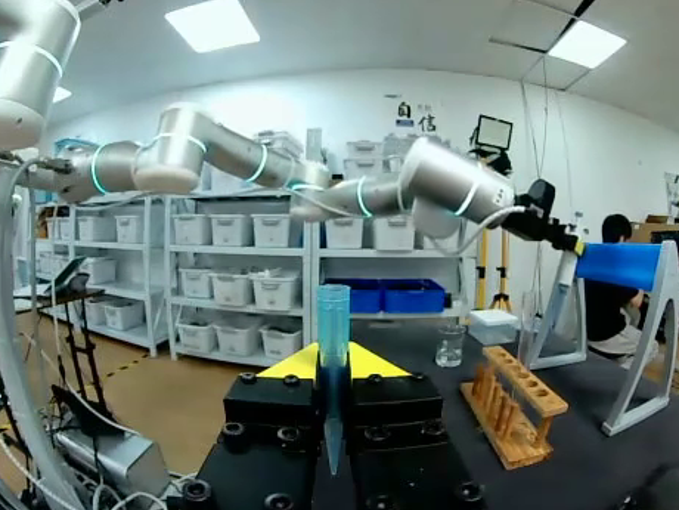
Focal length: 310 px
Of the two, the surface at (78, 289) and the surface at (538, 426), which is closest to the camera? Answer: The surface at (538, 426) is nearer.
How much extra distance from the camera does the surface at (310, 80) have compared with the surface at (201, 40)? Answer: I'd say 2.3 ft.
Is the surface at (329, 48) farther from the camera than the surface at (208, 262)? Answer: No.
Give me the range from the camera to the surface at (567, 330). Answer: About 7.9 ft from the camera.
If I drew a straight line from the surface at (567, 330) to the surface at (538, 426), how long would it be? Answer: Somewhere around 9.5 ft.
